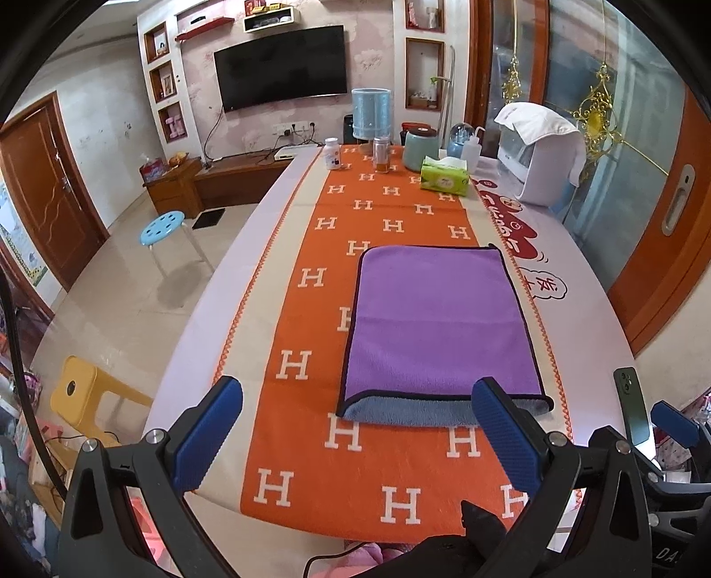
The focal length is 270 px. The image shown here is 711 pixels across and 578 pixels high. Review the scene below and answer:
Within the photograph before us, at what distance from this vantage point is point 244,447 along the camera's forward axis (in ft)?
0.968

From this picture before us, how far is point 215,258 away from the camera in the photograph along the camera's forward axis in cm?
175.3

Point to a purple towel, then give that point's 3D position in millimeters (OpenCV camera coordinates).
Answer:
(440, 325), at (134, 37, 406)

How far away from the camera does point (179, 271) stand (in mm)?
1704

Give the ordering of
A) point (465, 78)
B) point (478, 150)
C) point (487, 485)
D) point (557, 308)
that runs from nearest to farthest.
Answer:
1. point (487, 485)
2. point (557, 308)
3. point (478, 150)
4. point (465, 78)

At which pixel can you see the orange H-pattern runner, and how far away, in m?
(311, 356), 0.385 m

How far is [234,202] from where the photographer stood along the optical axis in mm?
2186

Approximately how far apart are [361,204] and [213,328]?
1.482 feet

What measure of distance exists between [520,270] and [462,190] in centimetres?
30.2

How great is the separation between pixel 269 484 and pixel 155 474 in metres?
0.284

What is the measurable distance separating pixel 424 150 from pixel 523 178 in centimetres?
31.1

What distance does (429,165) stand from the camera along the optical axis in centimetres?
67.1

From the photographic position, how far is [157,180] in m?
1.840

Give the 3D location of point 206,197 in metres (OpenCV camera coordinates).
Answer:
(-1.369, -0.967, 2.146)

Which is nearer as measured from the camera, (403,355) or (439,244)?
(403,355)

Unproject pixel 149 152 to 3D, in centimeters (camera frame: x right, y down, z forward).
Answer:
(-249.7, -182.6, 227.2)

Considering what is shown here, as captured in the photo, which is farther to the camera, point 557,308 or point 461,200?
point 461,200

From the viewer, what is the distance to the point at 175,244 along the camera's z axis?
192.8 cm

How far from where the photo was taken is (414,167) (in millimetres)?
778
